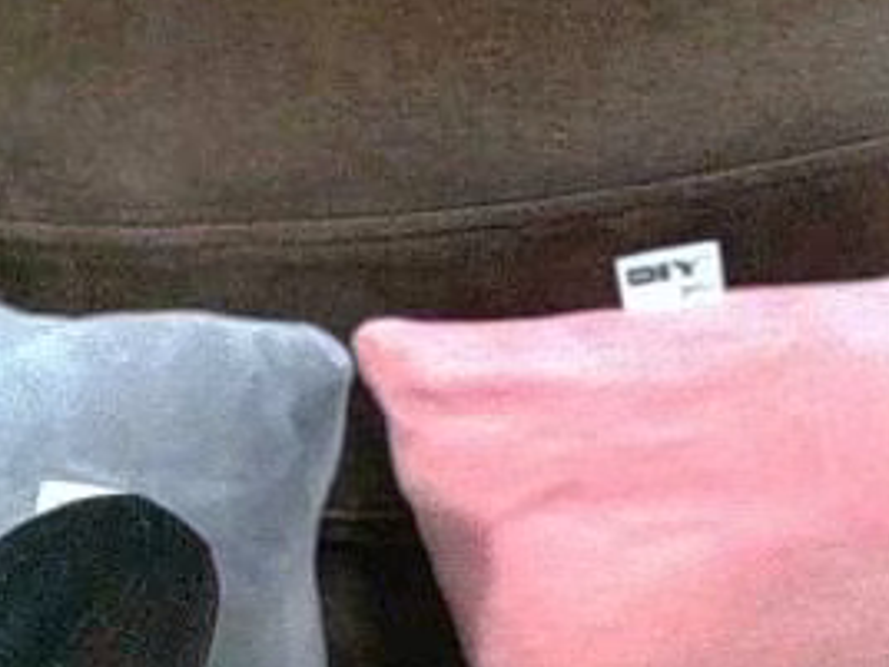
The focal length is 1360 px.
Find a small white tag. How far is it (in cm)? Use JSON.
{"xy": [671, 277], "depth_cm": 38.0}
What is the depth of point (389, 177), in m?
0.361
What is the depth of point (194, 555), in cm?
10.0
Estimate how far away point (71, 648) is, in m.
0.076
